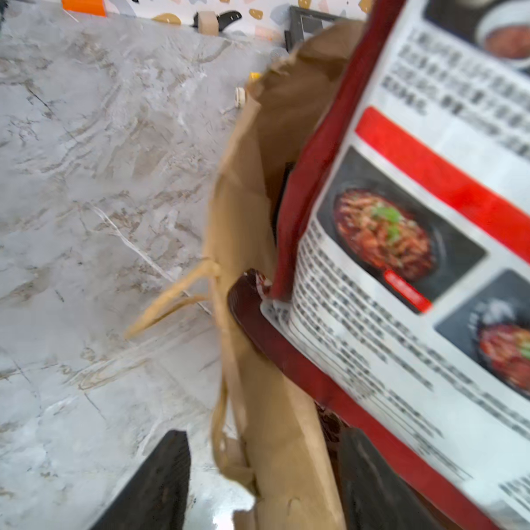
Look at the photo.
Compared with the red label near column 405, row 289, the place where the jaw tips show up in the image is lower.
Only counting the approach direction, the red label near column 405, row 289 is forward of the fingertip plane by 1.0 centimetres.
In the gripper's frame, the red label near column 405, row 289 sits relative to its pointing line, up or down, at 4.7 centimetres up.
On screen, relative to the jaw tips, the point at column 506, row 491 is lower.
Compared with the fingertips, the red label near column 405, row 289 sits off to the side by 3.9 centimetres to the right.
